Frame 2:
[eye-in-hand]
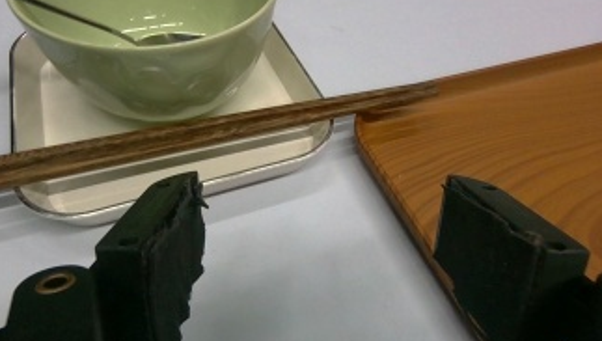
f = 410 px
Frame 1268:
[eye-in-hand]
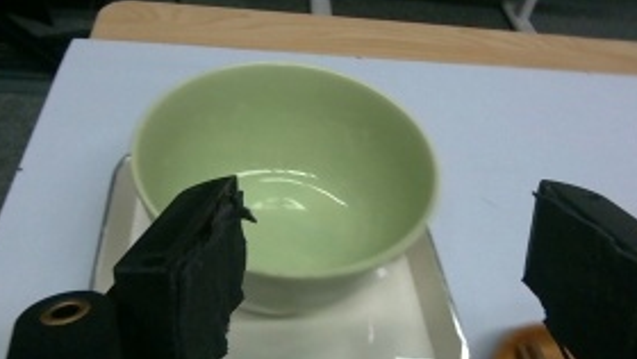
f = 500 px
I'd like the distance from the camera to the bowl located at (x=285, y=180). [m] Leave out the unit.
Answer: 0.260
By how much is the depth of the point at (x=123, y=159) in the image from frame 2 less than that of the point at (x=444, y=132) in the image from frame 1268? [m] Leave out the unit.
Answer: 0.147
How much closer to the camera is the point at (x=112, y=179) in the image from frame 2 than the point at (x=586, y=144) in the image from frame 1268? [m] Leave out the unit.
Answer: 0.146
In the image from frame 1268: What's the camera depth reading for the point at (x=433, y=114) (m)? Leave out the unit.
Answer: 0.337
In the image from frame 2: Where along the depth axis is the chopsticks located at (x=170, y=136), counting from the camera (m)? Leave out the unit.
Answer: 0.184
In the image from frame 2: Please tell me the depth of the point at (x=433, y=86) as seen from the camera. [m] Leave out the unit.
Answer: 0.233
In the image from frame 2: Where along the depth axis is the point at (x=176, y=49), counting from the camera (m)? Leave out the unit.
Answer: 0.155
